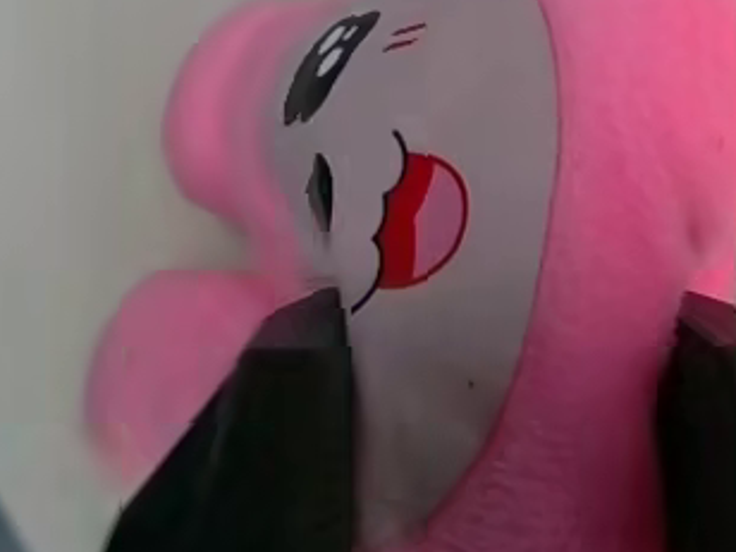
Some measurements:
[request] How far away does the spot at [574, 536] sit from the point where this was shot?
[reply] That's 80 millimeters.
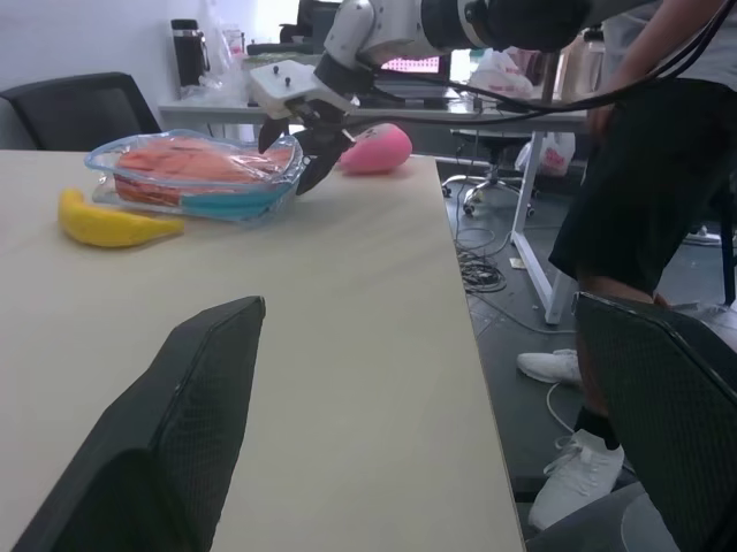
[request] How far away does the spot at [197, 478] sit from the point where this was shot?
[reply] That's 65 millimeters.
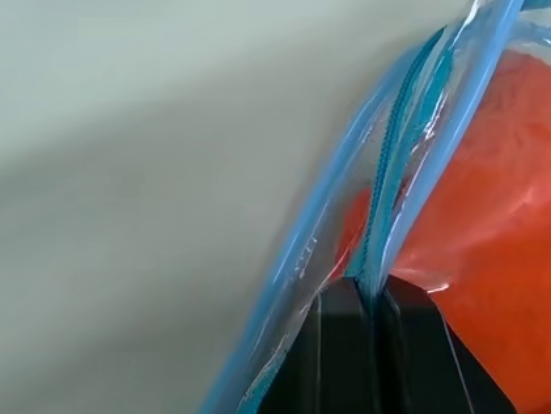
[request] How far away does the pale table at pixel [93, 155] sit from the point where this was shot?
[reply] That's 144 millimeters.
